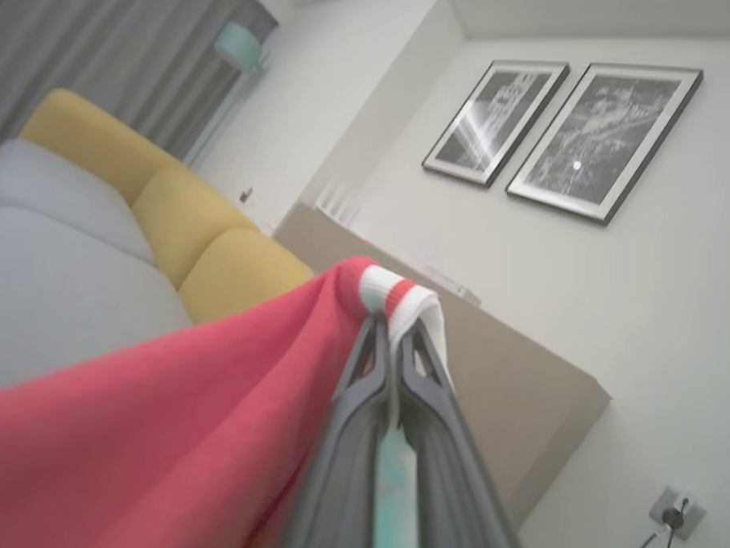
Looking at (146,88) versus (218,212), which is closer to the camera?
(218,212)

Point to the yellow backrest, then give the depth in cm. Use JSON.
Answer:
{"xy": [199, 221], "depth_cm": 170.9}

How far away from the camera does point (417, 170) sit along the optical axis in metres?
1.873

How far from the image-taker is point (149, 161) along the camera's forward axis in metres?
2.423

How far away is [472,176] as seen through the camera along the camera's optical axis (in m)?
1.599

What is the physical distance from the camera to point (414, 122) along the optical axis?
2.059 meters

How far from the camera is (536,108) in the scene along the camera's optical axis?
153.8 cm

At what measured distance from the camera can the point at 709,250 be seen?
99.4 centimetres

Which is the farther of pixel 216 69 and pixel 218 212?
pixel 216 69

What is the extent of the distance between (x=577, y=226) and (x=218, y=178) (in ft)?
7.258

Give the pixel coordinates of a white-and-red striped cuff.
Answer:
(396, 297)

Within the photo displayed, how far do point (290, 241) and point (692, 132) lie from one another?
1.544 meters

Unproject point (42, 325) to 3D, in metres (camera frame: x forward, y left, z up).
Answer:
(0.726, 0.583, -0.093)

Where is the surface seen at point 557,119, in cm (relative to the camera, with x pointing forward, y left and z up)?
(147.4, -73.5, 59.0)

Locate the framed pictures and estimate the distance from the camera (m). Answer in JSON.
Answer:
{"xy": [561, 132], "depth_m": 1.433}

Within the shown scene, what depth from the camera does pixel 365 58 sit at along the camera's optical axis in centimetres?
209.2

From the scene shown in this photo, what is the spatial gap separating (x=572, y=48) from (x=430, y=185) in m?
0.815

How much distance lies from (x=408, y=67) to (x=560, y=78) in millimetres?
729

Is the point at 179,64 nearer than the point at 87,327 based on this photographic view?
No

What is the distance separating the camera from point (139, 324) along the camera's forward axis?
95.4 cm
